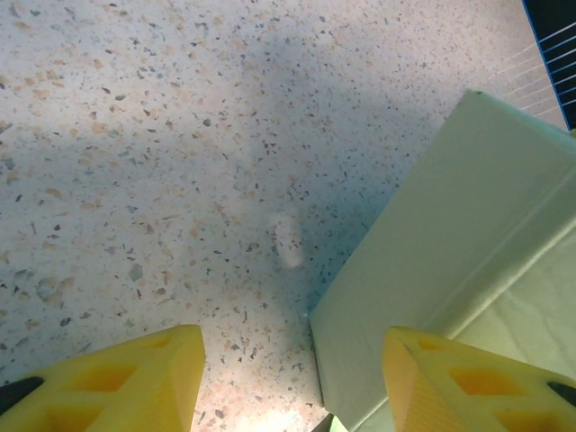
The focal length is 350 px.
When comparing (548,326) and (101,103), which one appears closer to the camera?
(548,326)

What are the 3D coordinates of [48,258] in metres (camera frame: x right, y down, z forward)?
(-0.066, 0.012, 0.096)

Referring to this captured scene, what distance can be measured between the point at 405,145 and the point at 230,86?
12.6cm

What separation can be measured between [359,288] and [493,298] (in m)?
0.049

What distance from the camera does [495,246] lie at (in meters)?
0.077

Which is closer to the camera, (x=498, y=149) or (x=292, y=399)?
(x=498, y=149)

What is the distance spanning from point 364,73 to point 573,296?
0.174m

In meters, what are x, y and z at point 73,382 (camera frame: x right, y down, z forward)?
(-0.039, 0.031, 0.064)

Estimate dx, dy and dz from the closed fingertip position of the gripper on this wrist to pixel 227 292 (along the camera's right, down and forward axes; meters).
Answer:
(-0.023, -0.006, 0.034)

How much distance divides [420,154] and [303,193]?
114 mm

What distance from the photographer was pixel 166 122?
0.416ft

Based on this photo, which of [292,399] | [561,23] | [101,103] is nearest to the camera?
[101,103]

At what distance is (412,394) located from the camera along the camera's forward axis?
72 millimetres

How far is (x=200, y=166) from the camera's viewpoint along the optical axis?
0.430 ft

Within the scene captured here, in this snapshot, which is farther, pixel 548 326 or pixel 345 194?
pixel 345 194

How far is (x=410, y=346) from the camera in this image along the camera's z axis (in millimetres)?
76

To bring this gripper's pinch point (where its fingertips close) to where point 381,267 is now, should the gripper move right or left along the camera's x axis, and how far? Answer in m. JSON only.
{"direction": "right", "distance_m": 0.029}

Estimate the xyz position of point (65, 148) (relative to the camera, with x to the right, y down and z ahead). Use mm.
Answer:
(-67, -20, 104)

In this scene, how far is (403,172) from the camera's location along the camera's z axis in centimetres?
21.6

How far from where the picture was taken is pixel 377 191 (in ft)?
0.643

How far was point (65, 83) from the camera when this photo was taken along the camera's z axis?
108mm

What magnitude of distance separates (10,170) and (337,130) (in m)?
0.140

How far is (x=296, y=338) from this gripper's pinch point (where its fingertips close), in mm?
51

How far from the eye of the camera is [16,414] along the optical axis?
2.12 inches

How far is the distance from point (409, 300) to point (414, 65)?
21.7 centimetres

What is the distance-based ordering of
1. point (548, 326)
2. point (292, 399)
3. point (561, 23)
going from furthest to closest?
1. point (561, 23)
2. point (292, 399)
3. point (548, 326)

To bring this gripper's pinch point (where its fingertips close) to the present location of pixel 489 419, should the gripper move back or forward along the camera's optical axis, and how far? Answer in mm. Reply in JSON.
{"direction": "back", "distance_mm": 40}
